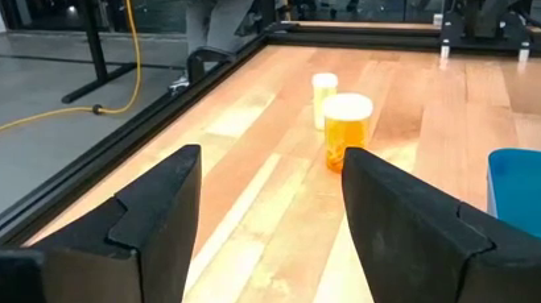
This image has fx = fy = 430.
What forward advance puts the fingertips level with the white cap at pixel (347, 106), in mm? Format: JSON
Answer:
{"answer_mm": 267}
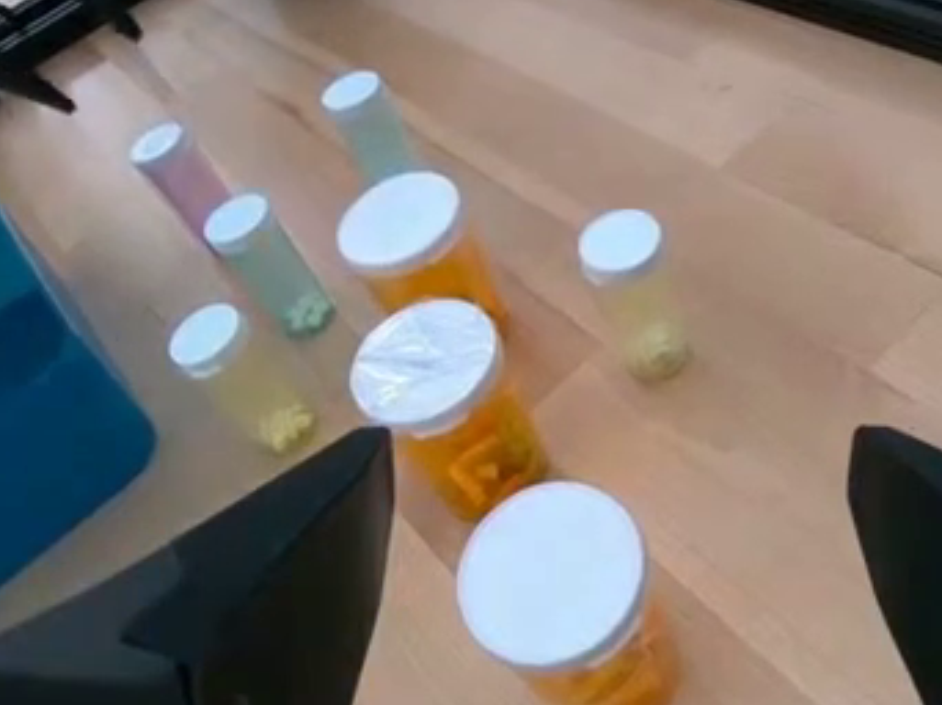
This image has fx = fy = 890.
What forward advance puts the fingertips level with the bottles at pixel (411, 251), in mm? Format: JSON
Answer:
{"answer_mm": 200}
